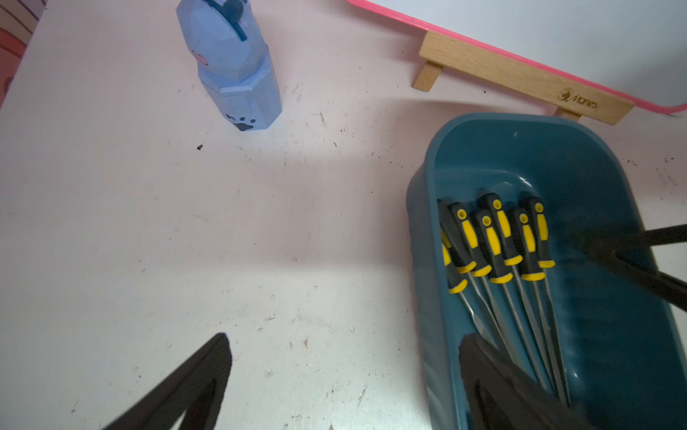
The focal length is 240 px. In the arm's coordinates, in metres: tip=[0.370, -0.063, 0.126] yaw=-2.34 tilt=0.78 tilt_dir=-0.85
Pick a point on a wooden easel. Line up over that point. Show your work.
Wooden easel: pixel (578, 99)
Spot straight below the gripper: (333, 319)
Offset right in the image: about 0.210 m
Offset up in the image: about 0.170 m
Image right, in the arm's axes = (cos(yaw), sin(yaw)) = (cos(-2.34), sin(-2.34)) = (-0.696, -0.718)
Image up, in the arm's axes = (-sin(yaw), cos(yaw)) = (0.718, -0.696)
Move = offset right * image right + offset up * image up = 0.210 * (-0.696, -0.718) + 0.170 * (0.718, -0.696) = (-0.024, -0.269) m
Target = tip + move = (0.370, -0.063) + (-0.024, -0.269) = (0.346, -0.332) m
Length of the move = sqrt((-0.024)^2 + (-0.269)^2) = 0.270 m
Already lined up (within 0.02 m)? 0.270 >= 0.02, so no
